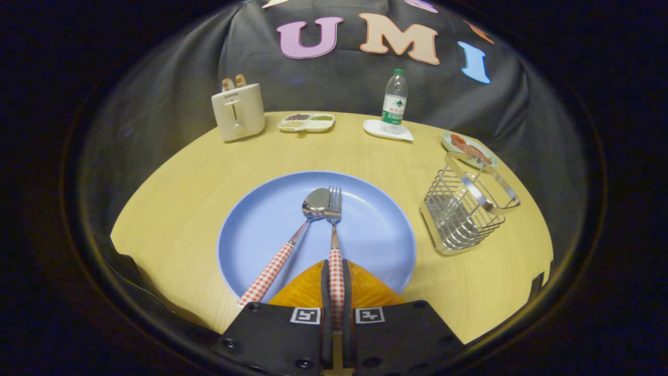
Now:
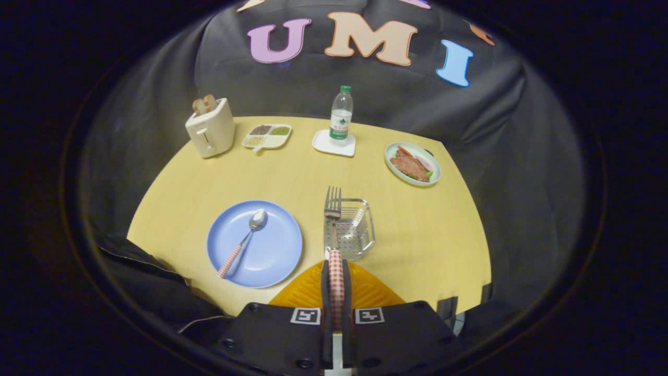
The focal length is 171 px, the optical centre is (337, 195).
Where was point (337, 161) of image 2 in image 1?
[397, 145]
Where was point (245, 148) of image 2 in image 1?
[280, 132]
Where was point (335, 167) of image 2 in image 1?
[400, 150]
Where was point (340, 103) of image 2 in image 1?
[393, 88]
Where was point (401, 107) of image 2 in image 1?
[438, 104]
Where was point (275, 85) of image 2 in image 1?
[308, 80]
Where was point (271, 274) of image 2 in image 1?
hidden
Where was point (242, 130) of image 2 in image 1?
[275, 120]
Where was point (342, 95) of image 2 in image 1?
[395, 79]
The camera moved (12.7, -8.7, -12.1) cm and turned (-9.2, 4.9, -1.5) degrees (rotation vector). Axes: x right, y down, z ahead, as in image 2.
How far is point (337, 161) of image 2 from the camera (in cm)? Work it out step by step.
Same point in image 1: (397, 145)
Lens distortion: too large to triangulate
Depth ≈ 50.0 cm
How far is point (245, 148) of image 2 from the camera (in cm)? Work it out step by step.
Same point in image 1: (280, 132)
Lens distortion: too large to triangulate
Depth ≈ 49.8 cm
